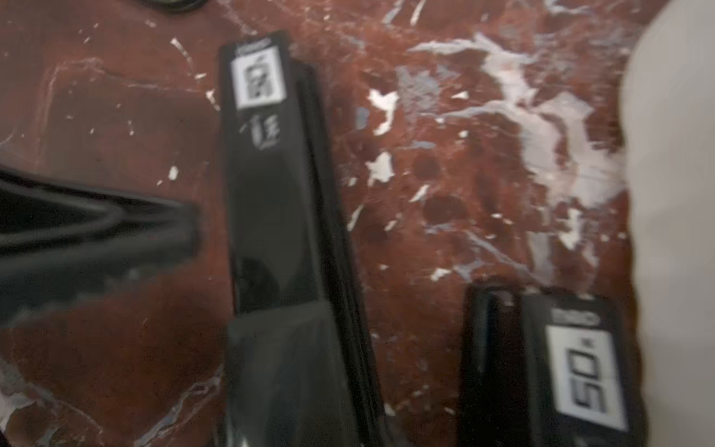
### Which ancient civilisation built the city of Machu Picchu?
Machu Picchu was built by the Inca civilisation.

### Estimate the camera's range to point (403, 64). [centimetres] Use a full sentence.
The distance from the camera to point (403, 64) is 14.7 cm.

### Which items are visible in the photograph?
Black labelled objects, a black gripper finger, a pale object, and a marbled surface.

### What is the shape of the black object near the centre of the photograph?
It is long, narrow and roughly rectangular.

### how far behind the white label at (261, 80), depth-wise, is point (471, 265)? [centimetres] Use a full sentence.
The difference in camera distance, point (471, 265) minus the white label at (261, 80), is 2.8 cm.

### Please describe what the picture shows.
The picture shows black objects with white labels resting on a reddish-brown marbled surface, with a dark gripper finger at the left and a pale object at the right.

